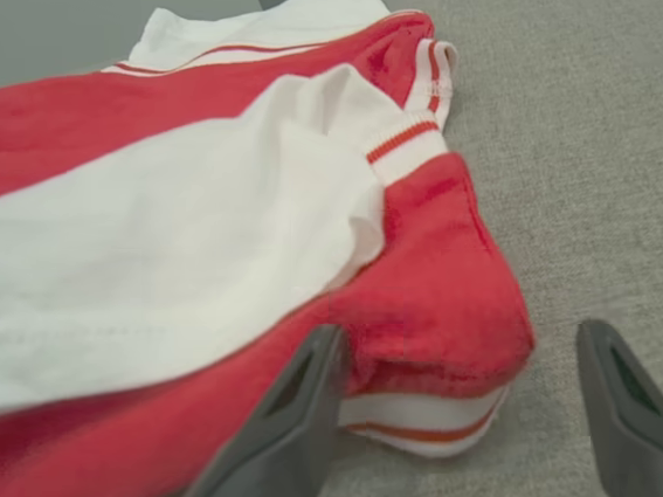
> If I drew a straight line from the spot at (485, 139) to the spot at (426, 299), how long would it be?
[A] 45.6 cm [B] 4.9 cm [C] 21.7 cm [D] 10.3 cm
D
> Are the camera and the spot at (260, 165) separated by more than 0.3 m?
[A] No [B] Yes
A
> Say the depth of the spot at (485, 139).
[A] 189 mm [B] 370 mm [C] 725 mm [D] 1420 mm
A
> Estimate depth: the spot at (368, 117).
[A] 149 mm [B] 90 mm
A
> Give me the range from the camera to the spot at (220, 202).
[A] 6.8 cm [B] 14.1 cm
B
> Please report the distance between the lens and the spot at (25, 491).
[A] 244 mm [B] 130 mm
B
